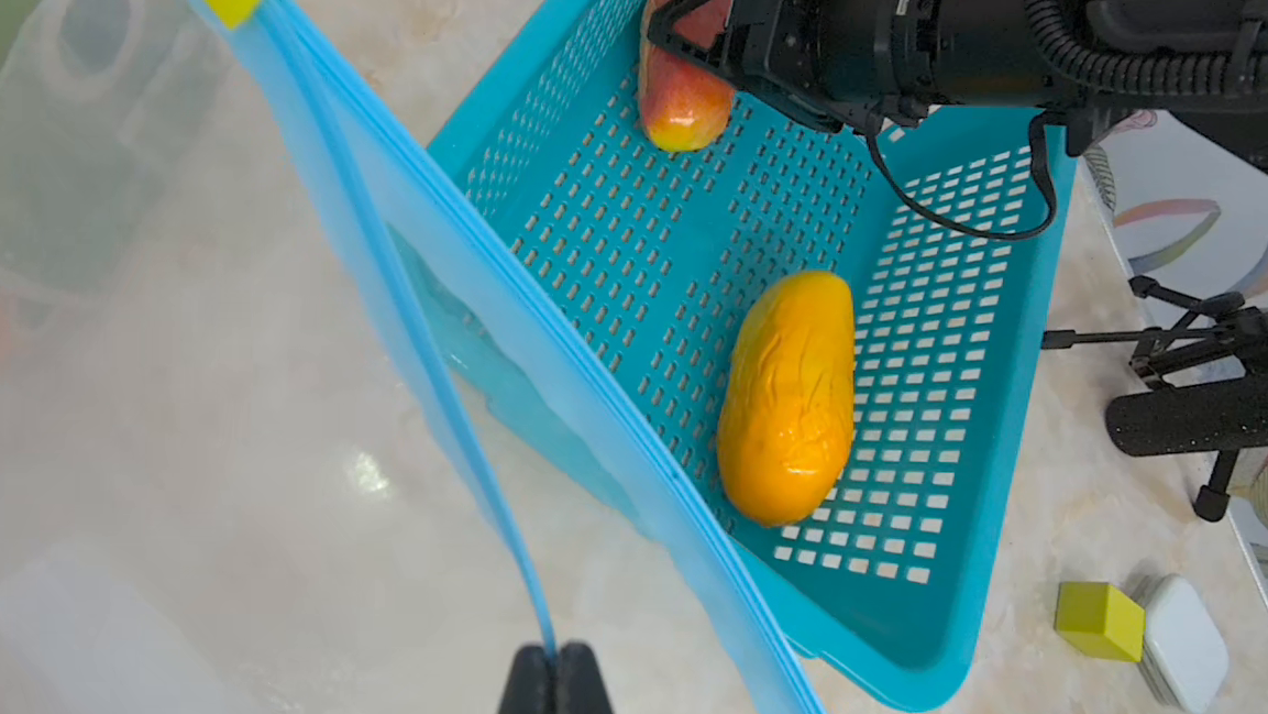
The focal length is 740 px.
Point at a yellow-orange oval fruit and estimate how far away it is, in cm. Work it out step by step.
Pixel: (783, 441)
Edge pixels: (784, 524), (788, 278)
Size in pixels = √((788 − 784)² + (524 − 278)²) = 246 px
True size ≈ 11.0 cm
Depth = focal length × true size ÷ size in pixels = 740 × 11.0 ÷ 246 = 33.1 cm
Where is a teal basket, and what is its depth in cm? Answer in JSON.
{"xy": [651, 240], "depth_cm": 39.4}
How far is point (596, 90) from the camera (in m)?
0.40
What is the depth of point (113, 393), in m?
0.28
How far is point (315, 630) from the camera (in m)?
0.29
